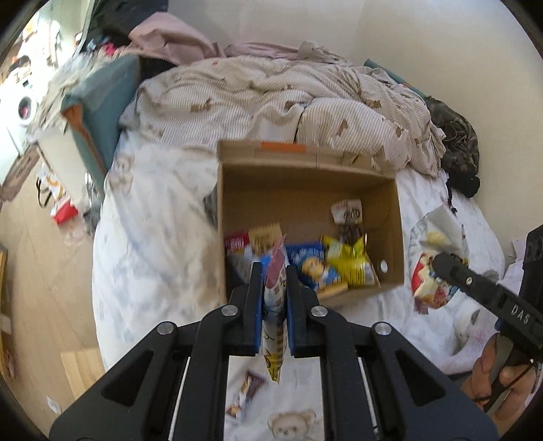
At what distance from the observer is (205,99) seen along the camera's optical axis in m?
0.51

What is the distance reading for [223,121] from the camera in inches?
20.60

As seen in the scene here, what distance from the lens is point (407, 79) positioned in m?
0.96

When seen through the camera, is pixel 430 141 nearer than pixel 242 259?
No

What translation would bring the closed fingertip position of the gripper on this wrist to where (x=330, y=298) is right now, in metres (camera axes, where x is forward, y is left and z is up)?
(0.146, -0.083, -0.080)

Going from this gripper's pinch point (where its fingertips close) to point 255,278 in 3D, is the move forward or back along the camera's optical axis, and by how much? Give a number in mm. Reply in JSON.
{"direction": "back", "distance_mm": 27}

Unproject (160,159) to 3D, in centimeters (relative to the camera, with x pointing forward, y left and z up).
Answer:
(43.3, 26.8, 13.7)

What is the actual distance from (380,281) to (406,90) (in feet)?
2.75

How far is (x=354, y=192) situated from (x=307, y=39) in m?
1.49

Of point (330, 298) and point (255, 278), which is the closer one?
point (255, 278)

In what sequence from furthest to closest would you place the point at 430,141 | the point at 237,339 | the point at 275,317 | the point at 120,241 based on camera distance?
1. the point at 430,141
2. the point at 120,241
3. the point at 275,317
4. the point at 237,339

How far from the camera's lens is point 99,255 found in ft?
0.94

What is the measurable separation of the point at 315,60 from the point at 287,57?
0.21 metres

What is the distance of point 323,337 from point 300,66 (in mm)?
780

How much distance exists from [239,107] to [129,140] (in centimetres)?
32.5

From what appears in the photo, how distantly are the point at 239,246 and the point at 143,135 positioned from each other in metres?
0.42

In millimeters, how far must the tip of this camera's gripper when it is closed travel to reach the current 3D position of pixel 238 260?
148

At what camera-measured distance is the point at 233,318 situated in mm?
74

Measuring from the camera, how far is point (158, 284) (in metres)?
0.28

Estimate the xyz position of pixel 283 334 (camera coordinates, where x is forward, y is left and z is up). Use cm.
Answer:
(9.7, -0.5, -6.1)

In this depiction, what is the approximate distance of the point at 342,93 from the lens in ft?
1.89

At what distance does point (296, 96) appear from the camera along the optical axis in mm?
518

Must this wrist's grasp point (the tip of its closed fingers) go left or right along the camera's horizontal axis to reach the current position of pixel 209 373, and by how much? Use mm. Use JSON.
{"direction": "left", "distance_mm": 19}

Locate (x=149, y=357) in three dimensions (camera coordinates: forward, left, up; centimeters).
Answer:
(5.3, 4.5, -5.1)

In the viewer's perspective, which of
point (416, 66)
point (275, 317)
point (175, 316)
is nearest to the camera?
point (275, 317)

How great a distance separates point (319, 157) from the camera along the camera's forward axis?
0.45 m

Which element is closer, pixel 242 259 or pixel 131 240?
pixel 242 259
